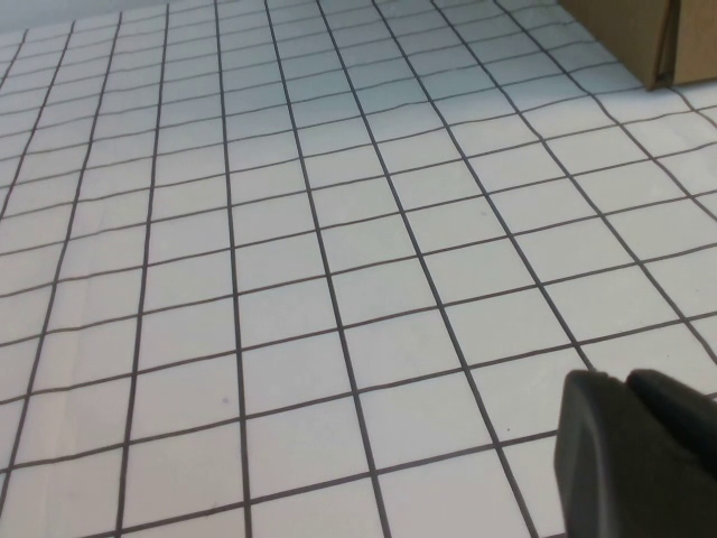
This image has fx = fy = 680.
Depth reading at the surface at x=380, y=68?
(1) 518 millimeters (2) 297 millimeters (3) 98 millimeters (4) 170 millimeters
(1)

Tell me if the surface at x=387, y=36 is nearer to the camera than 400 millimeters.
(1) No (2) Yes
(1)

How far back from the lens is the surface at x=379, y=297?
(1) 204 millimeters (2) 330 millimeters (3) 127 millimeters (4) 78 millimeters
(2)

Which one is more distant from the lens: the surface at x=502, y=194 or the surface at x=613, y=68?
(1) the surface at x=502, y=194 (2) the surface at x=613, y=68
(2)

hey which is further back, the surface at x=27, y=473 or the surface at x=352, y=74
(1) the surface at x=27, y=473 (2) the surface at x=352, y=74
(2)

